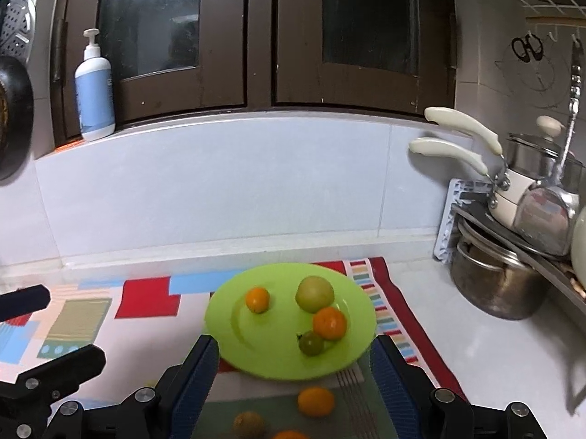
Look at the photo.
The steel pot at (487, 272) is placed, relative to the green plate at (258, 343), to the right in this shot.
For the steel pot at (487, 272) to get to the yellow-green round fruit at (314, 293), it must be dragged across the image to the left.
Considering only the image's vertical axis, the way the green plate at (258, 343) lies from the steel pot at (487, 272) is down.
